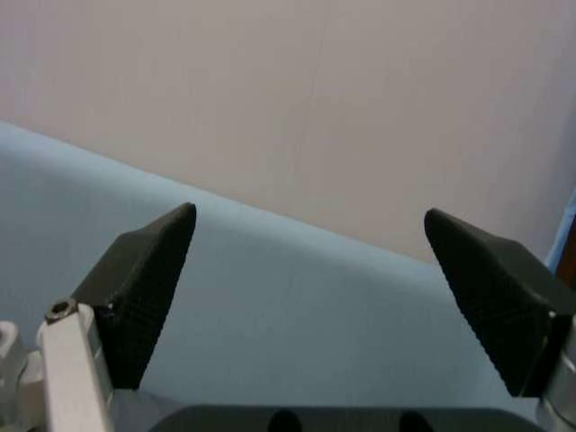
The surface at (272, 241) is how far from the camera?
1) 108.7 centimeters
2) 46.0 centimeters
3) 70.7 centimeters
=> 3) 70.7 centimeters
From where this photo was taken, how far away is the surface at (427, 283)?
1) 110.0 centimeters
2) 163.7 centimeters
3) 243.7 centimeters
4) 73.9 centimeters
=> 4) 73.9 centimeters
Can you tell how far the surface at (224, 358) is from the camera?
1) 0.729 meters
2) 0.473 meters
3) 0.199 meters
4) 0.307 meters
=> 1) 0.729 meters
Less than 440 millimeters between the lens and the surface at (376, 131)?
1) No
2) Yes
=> 1) No
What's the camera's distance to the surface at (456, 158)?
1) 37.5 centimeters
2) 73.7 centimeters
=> 2) 73.7 centimeters
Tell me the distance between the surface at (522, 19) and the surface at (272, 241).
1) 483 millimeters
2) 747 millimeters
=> 2) 747 millimeters
